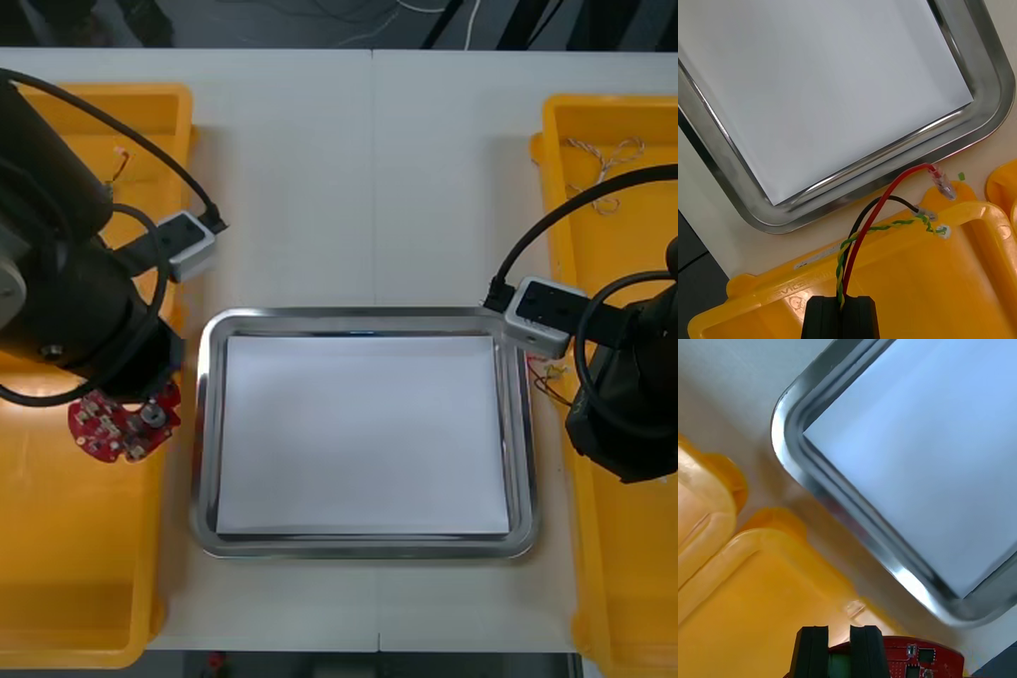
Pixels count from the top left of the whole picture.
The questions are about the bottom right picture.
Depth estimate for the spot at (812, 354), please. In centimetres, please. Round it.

approximately 19cm

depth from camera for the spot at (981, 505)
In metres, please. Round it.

approximately 0.24m

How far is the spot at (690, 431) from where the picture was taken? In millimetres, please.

approximately 200mm

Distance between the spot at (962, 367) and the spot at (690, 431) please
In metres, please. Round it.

approximately 0.21m

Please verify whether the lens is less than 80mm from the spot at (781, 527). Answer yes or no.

no

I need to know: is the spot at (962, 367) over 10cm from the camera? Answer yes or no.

yes

